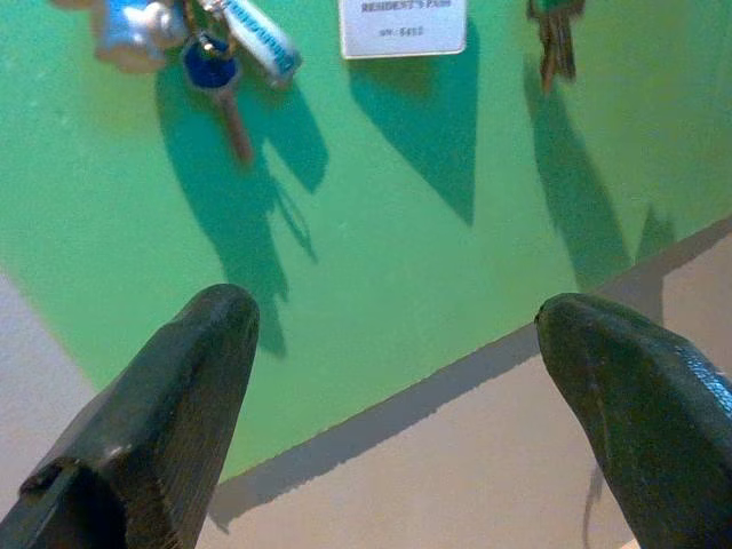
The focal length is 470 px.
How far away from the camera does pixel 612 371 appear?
77 mm

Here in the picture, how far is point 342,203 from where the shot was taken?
8.90 inches

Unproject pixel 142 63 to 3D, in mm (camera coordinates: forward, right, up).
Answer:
(135, -68, 64)

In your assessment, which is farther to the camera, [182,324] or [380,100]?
[380,100]

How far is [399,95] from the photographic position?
213 millimetres

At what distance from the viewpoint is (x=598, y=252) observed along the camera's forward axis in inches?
12.54

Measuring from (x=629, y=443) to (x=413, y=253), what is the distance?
187 millimetres

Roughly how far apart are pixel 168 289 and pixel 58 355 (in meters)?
0.06

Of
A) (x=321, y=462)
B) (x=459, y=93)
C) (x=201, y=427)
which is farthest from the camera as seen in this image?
(x=321, y=462)

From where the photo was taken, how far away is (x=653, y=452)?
0.224ft

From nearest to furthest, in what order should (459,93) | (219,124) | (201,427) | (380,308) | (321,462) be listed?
(201,427) < (219,124) < (459,93) < (380,308) < (321,462)

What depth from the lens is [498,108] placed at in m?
0.24

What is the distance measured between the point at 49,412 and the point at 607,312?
0.819 ft

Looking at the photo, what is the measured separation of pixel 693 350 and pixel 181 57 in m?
0.18

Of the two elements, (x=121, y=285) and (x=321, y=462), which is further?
(x=321, y=462)

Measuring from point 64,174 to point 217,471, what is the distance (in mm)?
150

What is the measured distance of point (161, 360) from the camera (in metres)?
0.07

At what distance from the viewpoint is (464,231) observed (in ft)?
0.87

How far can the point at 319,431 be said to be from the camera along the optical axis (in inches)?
11.33

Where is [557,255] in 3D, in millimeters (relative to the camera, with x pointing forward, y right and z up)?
(304, 123, 15)

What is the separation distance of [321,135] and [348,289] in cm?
8.3

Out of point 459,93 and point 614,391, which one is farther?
point 459,93

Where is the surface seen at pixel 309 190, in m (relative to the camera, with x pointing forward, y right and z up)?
(0.216, -0.028, 0.041)
